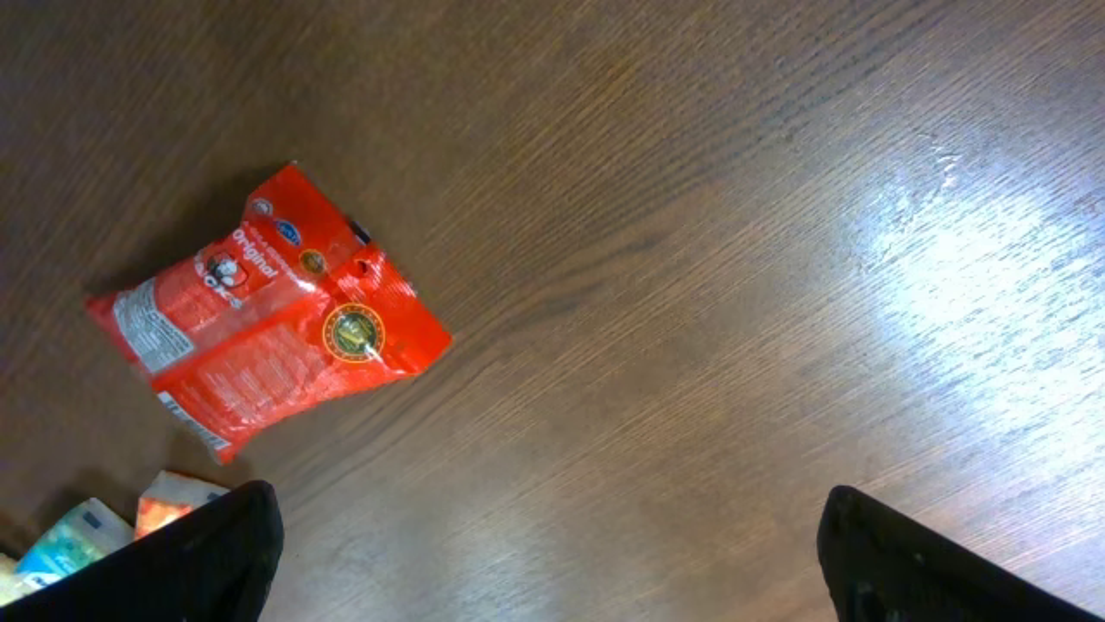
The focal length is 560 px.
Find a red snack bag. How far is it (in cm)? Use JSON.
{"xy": [282, 322], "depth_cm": 25.5}
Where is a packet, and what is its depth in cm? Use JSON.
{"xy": [178, 493], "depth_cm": 33.5}
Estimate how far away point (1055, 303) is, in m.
0.253
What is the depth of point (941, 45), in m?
0.218
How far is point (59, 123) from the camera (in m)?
0.266
